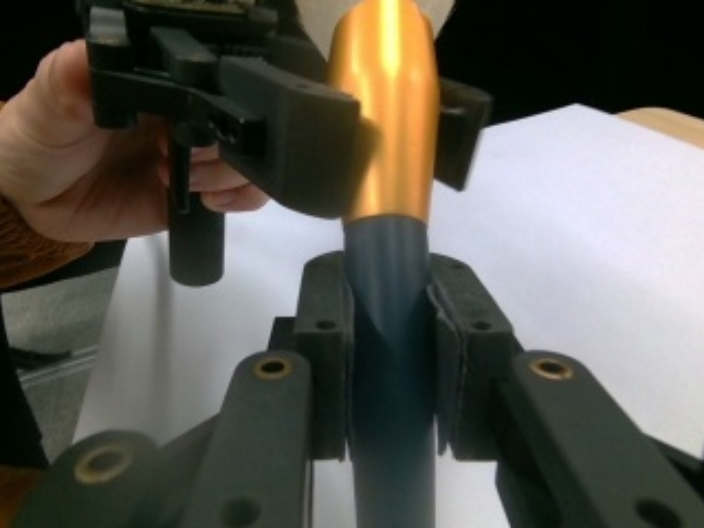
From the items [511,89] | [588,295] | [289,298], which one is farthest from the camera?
[511,89]

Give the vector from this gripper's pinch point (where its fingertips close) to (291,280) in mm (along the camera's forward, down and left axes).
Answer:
(229, 6, 49)

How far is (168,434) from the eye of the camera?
9.62 inches

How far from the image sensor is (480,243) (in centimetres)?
34.6

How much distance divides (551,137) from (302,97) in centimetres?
45.6

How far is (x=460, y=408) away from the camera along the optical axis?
0.264 ft

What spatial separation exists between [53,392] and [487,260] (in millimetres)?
1310

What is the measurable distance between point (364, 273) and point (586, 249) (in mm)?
278

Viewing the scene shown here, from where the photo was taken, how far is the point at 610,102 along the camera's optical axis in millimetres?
1068

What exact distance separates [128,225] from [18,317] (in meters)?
1.707

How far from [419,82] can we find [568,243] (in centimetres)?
27.6

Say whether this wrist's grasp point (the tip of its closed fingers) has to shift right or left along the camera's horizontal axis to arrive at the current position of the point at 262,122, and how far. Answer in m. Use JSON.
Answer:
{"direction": "left", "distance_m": 0.024}

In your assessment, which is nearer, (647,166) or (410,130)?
(410,130)

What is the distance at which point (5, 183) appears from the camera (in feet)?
0.599

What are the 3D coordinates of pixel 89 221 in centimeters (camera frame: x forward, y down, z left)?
(19.1, -1.7, 10.7)

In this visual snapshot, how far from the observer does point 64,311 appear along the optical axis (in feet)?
5.072

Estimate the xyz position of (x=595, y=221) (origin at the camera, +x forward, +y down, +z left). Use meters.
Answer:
(0.350, -0.031, -0.176)

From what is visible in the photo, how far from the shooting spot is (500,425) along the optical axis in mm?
74

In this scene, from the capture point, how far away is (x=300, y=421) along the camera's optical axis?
0.061 m

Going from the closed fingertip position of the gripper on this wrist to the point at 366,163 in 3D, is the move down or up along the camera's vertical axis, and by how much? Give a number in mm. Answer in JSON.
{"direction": "up", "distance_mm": 25}

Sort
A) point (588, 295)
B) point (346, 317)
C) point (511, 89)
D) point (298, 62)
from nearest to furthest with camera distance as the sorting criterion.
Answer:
point (346, 317) → point (298, 62) → point (588, 295) → point (511, 89)

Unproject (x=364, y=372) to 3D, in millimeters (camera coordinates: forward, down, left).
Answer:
(91, 21, -2)

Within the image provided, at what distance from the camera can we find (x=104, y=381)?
0.284 metres

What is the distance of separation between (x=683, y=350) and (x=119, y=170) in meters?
0.277

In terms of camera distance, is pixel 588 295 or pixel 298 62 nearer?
pixel 298 62

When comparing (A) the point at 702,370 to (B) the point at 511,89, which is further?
(B) the point at 511,89

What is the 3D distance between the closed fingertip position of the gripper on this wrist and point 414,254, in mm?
23
